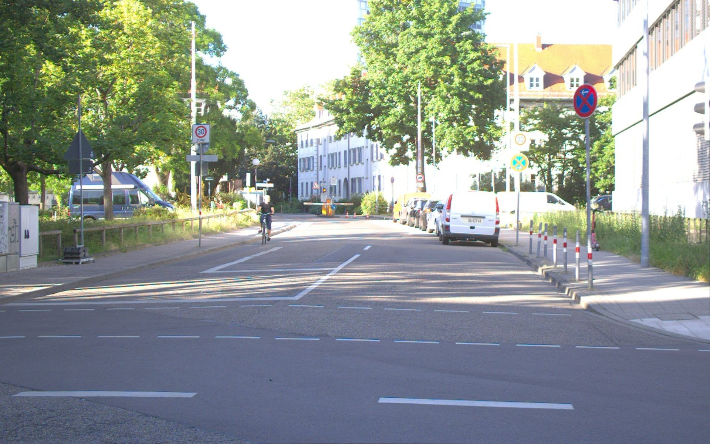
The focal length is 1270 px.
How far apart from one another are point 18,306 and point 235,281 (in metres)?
5.52

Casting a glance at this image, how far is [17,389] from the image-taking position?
10687 millimetres

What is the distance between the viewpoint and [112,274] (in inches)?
1038

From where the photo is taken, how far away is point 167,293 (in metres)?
22.0

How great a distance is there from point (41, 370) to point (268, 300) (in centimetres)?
794

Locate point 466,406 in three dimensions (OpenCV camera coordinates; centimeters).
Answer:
(87, 144, 971)

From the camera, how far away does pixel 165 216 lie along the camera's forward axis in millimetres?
48556

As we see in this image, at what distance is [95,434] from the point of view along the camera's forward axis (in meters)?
8.44

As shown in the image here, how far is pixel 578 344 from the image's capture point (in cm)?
1437

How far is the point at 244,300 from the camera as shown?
64.4 ft

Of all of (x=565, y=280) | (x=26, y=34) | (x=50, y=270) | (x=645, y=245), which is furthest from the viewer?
(x=645, y=245)

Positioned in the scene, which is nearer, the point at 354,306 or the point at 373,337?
the point at 373,337

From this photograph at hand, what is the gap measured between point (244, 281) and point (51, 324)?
8.21 m

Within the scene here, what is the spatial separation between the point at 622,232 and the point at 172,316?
22842 millimetres

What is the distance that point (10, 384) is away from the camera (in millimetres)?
10910

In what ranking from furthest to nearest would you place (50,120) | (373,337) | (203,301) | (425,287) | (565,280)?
(50,120) → (565,280) → (425,287) → (203,301) → (373,337)

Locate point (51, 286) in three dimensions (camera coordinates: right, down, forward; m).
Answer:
(-5.57, 1.26, 23.43)

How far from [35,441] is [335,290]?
13.3 metres

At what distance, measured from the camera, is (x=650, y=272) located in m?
25.6

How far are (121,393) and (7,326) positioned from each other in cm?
664

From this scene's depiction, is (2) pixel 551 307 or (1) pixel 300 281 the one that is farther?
(1) pixel 300 281

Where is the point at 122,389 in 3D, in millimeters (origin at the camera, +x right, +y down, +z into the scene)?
(-1884, 1397, 10370)

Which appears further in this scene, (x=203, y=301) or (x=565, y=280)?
(x=565, y=280)
